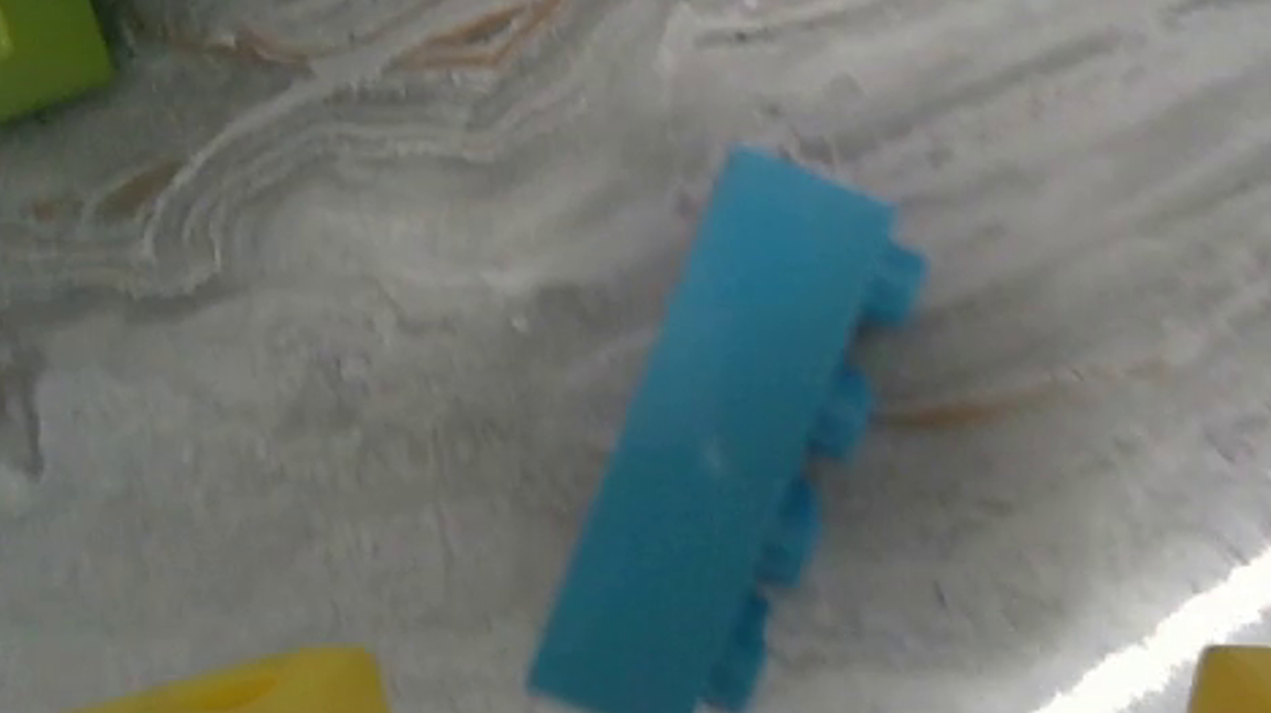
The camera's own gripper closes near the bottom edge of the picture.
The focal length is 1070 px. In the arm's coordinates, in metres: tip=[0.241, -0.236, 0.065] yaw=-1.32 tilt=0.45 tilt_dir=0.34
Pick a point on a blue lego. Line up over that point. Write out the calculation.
Blue lego: pixel (733, 442)
Where the gripper would land: (801, 564)
Offset right in the picture ≈ -0.007 m
Offset up in the picture ≈ 0.020 m
Picture right, in the arm's axes = (cos(yaw), sin(yaw)) = (cos(-1.32), sin(-1.32)) = (0.248, -0.969)
Picture up, in the arm's axes = (-sin(yaw), cos(yaw)) = (0.969, 0.248)
Move = offset right × picture right + offset up × picture up = -0.007 × (0.248, -0.969) + 0.020 × (0.969, 0.248) = (0.018, 0.012) m
New position = tip + move = (0.241, -0.236) + (0.018, 0.012) = (0.259, -0.224) m
Length of the move = √(0.018² + 0.012²) = 0.022 m
Lined up before the move (within 0.02 m)? 0.022 ≥ 0.02, so no
